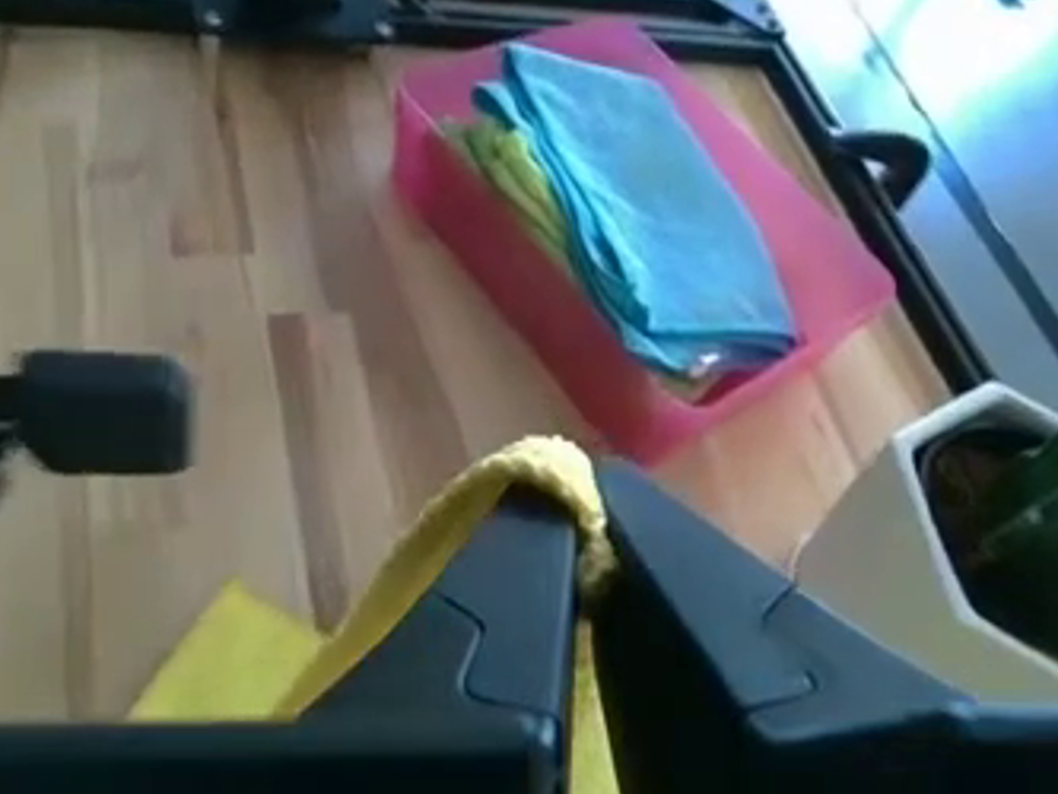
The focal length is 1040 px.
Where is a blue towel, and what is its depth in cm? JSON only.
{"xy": [671, 265], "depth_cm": 51.2}
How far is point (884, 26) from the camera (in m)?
2.79
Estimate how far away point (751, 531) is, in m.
0.53
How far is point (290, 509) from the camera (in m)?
0.47
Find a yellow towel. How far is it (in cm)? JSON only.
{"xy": [249, 671], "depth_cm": 41.6}
